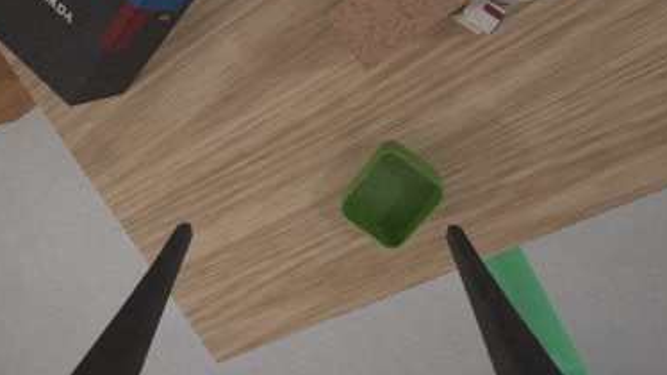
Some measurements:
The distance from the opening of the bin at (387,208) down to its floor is 4 centimeters.
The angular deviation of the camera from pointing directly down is 22 degrees.
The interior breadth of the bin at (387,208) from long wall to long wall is 7 centimeters.
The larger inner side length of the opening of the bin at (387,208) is 9 centimeters.
